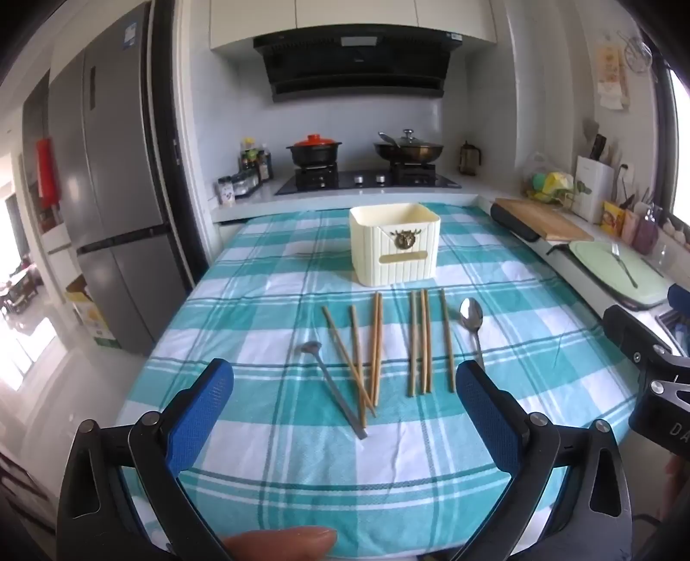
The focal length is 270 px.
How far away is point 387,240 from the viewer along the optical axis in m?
0.459

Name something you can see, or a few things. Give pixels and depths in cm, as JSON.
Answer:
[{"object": "tablecloth", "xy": [268, 453], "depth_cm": 24.3}]

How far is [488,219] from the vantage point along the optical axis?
0.803 meters

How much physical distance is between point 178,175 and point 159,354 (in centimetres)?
68.0

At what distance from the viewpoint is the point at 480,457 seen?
8.50 inches

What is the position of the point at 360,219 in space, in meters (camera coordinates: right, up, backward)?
(0.037, 0.140, -0.546)

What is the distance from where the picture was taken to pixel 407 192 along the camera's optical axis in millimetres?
894

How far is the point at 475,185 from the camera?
101.3 centimetres

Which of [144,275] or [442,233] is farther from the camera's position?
[144,275]

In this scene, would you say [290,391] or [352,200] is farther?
[352,200]

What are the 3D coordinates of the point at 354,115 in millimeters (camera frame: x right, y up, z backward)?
(60, 900, -1200)

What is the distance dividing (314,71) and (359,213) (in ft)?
3.166

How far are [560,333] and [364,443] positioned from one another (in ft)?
1.247

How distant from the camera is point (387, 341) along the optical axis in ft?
1.270

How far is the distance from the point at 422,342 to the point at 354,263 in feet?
0.772

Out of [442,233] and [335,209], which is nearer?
[442,233]

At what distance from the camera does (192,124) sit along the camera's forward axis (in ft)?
2.300

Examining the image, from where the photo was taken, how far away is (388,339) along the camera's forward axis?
15.31 inches
